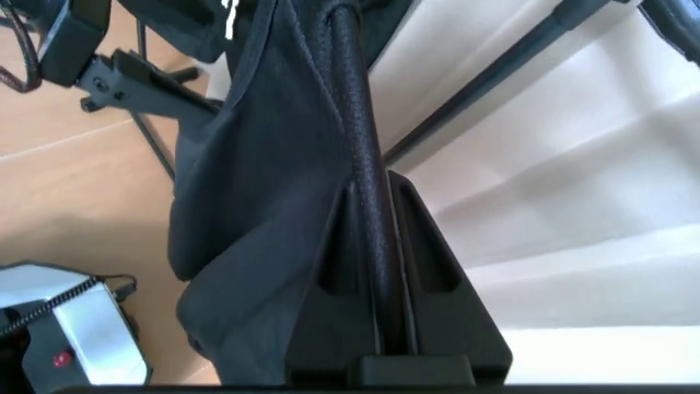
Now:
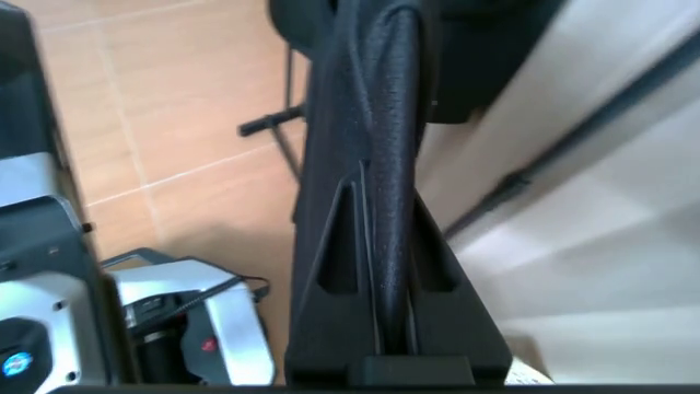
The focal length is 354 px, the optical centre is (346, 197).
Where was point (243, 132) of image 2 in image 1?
[89, 107]
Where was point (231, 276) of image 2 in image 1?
[85, 278]
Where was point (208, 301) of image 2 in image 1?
[57, 310]
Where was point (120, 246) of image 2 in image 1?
out of view
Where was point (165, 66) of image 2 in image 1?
out of view
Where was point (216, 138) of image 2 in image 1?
[49, 113]
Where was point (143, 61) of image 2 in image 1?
out of view
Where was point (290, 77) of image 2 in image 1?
[145, 42]
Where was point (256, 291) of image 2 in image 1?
[119, 290]
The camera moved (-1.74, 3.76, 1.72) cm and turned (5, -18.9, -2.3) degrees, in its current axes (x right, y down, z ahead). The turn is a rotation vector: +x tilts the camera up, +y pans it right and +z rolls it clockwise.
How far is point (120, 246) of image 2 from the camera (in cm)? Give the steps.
In image 1: out of view, so can't triangulate
Depth ≈ 109.6 cm
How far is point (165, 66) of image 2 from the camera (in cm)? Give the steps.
In image 1: out of view, so can't triangulate
Depth ≈ 137.3 cm
